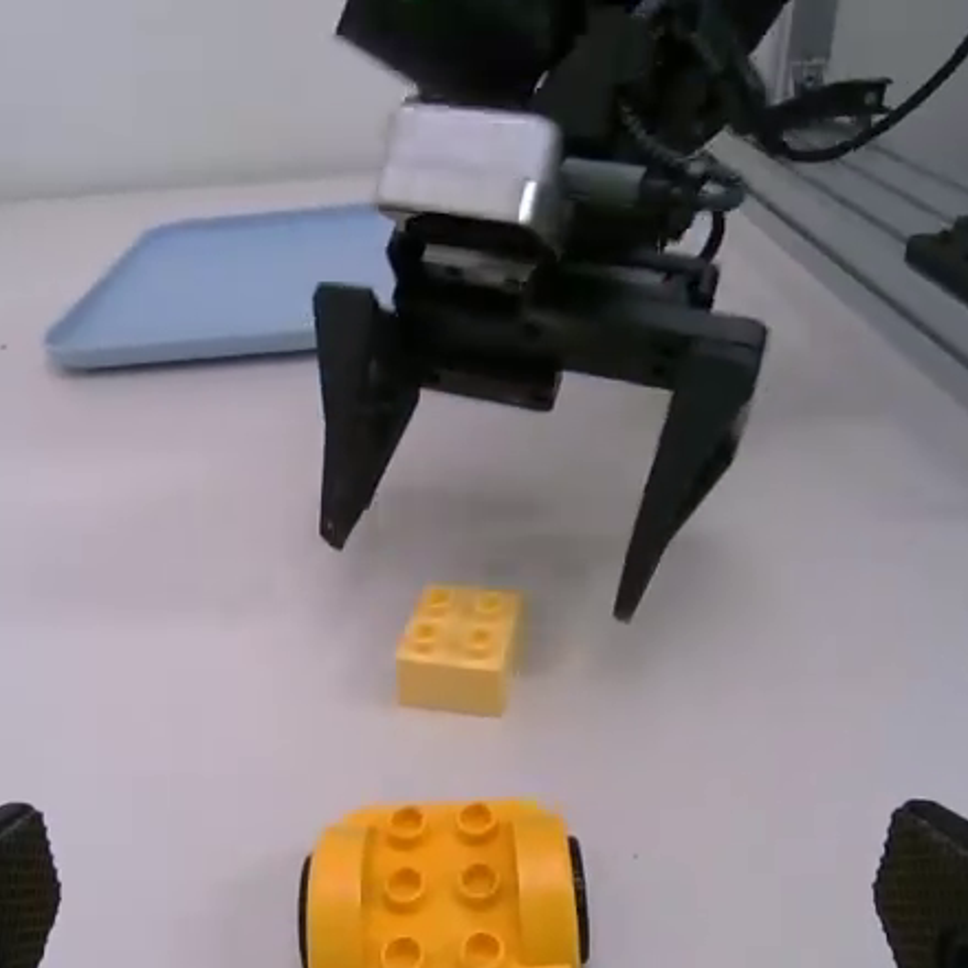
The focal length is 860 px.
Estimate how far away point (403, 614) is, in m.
0.295
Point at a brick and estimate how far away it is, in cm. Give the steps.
Position in the image: (460, 647)
Edges: (452, 712), (464, 587)
Size in pixels = sqrt((464 - 452)**2 + (712 - 587)**2) = 126 px
Actual size ~ 3.9 cm
Depth = focal length * actual size / size in pixels = 860 * 3.9 / 126 = 26.6 cm
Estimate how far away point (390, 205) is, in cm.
19.9
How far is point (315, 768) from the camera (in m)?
0.243
